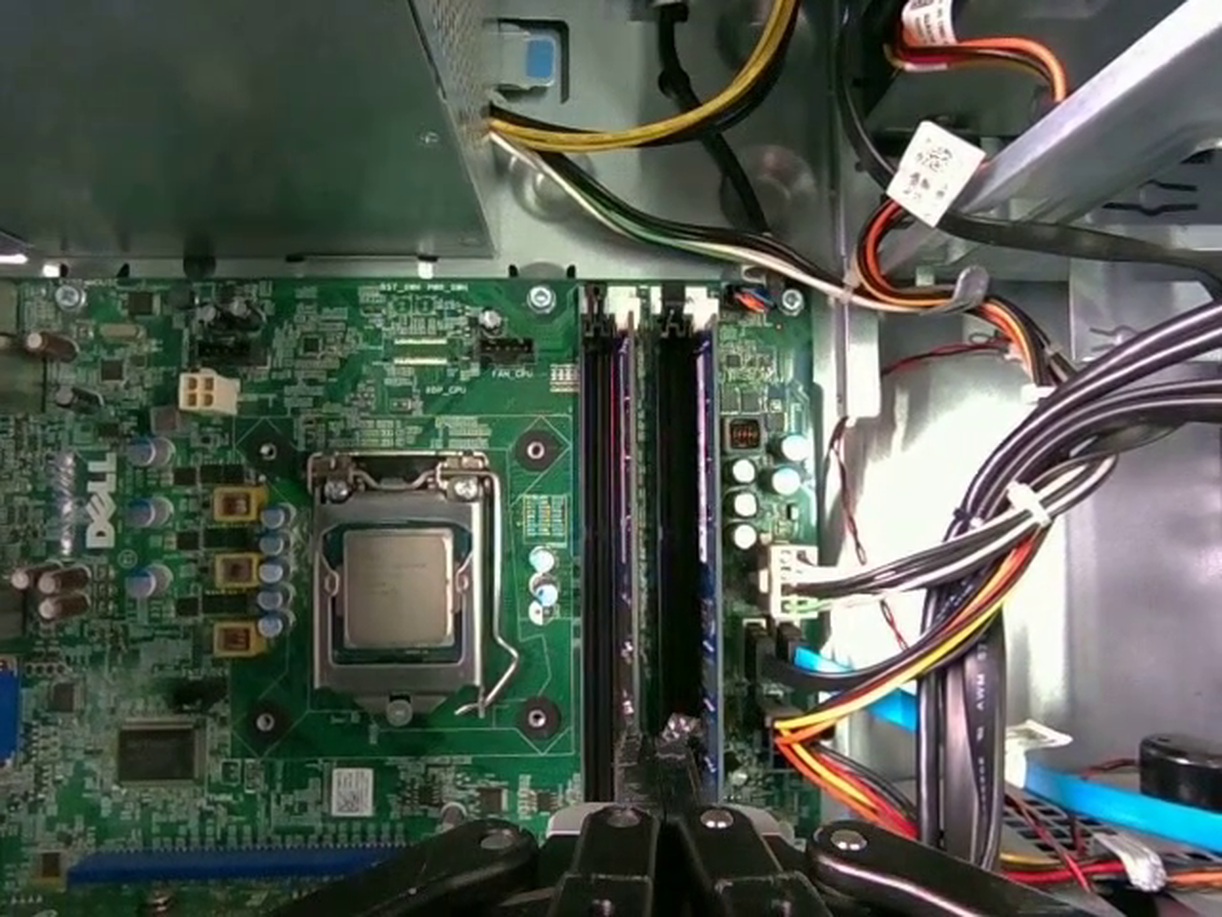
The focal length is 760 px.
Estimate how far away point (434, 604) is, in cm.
20.8
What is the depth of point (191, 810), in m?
0.207
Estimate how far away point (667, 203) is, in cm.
23.2
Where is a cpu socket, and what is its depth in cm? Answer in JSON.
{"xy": [405, 520], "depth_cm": 20.9}
